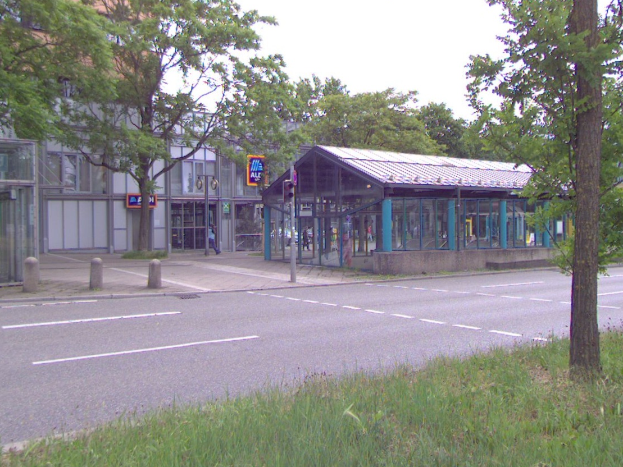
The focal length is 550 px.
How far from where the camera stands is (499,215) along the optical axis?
77.1ft

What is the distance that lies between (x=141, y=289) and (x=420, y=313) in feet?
22.7

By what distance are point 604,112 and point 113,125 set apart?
23.5m

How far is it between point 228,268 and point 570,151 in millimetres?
15322

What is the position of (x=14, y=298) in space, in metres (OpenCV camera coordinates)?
(-6.38, 1.35, 11.55)

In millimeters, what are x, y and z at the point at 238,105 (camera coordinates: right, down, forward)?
(-3095, -5214, 23129)

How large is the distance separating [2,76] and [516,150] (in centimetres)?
1489

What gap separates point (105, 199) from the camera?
28.8m

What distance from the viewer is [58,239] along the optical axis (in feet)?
89.6

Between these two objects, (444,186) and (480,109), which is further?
(444,186)

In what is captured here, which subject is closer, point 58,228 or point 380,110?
point 58,228

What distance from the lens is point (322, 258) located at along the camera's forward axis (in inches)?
866

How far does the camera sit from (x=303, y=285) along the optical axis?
48.1 ft

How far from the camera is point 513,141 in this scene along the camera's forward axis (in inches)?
188

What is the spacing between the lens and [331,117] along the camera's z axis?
3357 centimetres

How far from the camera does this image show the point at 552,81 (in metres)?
4.52

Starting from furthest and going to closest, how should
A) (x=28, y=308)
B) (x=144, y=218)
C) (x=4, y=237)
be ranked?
(x=144, y=218)
(x=4, y=237)
(x=28, y=308)

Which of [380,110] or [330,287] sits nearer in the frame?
[330,287]

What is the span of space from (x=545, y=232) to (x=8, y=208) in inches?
523

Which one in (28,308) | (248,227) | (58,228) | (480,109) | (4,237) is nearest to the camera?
(480,109)

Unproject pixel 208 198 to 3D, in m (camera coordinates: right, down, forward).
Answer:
(-6.23, -2.00, 33.00)

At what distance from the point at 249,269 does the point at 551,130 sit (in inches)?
590

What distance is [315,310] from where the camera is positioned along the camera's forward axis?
33.2 ft
